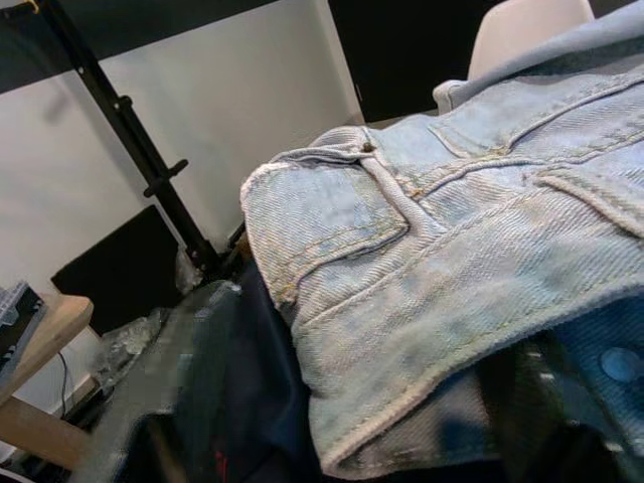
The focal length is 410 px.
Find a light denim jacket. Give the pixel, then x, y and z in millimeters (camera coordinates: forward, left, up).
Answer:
(463, 253), at (100, -34, -3)

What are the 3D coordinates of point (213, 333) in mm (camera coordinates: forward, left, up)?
(83, 23, -19)

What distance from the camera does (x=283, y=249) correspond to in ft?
0.450

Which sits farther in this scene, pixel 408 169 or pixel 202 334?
pixel 408 169

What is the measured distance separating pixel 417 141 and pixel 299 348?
0.337 feet

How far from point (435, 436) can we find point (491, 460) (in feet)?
0.041

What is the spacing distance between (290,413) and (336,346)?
25mm

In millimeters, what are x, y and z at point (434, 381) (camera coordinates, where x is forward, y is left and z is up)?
(86, -23, -30)

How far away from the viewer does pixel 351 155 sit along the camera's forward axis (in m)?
0.162

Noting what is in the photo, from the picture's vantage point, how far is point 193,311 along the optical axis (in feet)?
0.273

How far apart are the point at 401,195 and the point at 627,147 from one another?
2.60 inches

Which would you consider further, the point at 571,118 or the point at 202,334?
the point at 571,118

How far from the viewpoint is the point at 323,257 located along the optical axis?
127 millimetres

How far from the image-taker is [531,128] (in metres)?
0.151

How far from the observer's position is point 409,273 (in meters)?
0.111

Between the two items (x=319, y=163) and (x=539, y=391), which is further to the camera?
(x=319, y=163)

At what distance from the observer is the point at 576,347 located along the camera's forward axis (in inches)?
3.41

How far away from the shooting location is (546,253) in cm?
8.6
